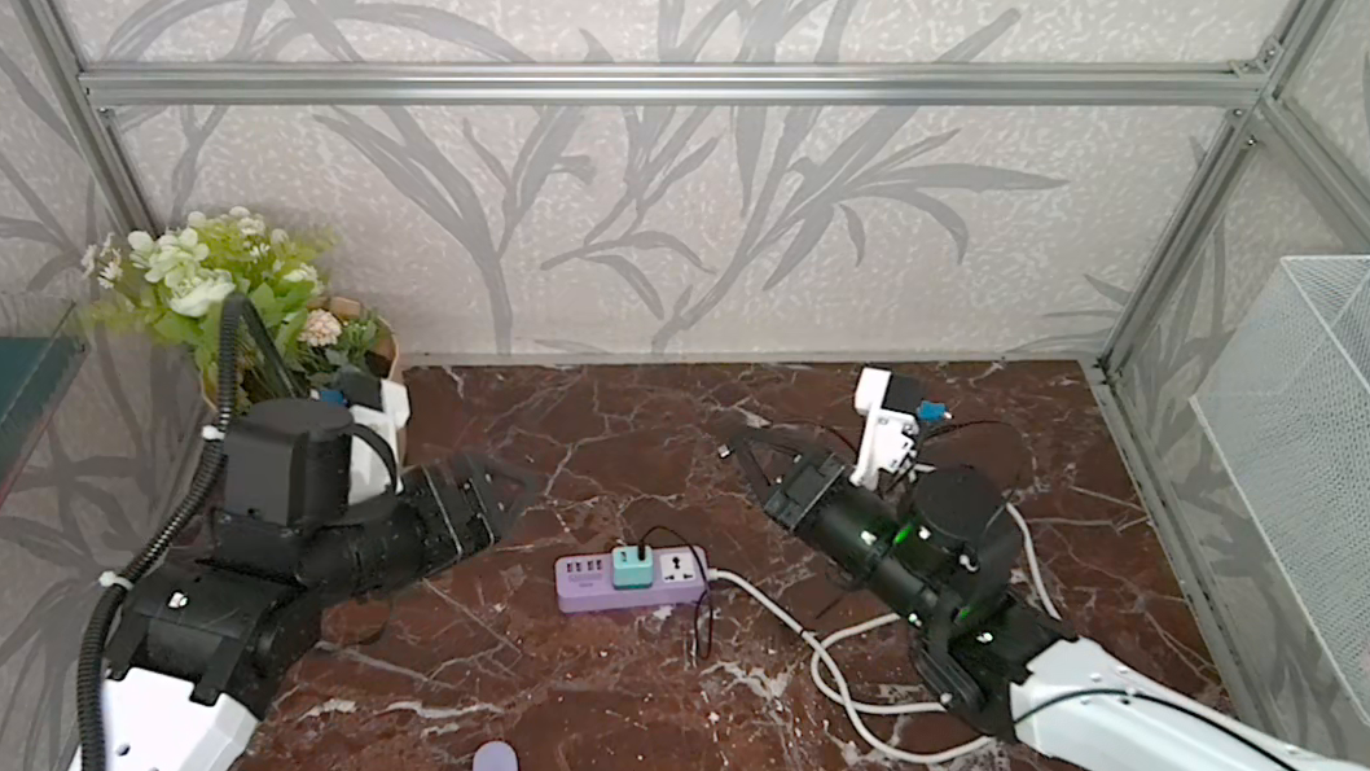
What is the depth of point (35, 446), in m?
0.73
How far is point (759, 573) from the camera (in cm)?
103.3
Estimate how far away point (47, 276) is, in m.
0.95
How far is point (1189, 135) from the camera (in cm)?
103.1
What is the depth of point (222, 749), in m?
0.46
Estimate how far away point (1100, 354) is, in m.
1.25
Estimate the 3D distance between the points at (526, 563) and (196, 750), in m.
0.60
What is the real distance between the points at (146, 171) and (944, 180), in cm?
88.5
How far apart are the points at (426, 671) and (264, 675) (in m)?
0.48
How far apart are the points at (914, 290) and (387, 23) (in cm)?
68.9
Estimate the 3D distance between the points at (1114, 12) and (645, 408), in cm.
64.1
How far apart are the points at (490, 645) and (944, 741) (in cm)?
45.4
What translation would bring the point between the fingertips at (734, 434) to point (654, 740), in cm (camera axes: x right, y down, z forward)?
-5.8, 29.1, 16.0
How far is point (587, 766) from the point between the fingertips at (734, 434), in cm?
36.5
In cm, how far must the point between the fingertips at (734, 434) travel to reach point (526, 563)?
36.8
